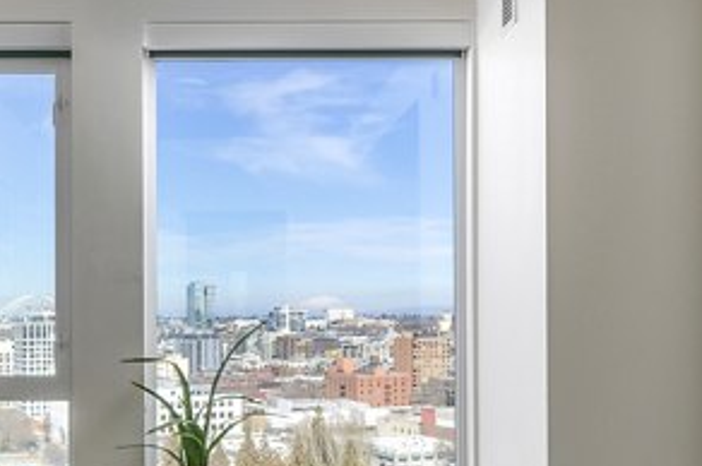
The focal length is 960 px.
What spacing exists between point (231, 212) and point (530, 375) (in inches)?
59.7

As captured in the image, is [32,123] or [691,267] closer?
[691,267]

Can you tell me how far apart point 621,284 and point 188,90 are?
6.61 feet

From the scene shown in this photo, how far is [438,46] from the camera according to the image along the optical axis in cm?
419

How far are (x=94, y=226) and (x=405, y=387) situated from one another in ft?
4.96

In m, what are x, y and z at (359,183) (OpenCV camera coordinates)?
(0.03, -0.21, 4.27)

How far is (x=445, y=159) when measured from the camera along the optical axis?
4.30 meters

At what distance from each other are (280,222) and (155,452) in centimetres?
114

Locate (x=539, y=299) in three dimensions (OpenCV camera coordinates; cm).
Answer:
(64, 23, 334)

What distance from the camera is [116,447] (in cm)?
384

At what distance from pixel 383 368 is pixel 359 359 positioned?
0.11m

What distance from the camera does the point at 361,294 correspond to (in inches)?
166

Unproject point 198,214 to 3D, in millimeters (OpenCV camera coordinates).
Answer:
(-673, -78, 4181)

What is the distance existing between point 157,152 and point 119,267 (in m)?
0.57

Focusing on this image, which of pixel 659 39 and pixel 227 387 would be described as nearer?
pixel 659 39

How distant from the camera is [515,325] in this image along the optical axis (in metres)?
3.61

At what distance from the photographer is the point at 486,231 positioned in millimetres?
4018

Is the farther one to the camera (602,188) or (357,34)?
(357,34)

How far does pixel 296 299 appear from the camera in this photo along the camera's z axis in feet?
13.8

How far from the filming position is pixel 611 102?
3346mm

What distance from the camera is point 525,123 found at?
355 centimetres
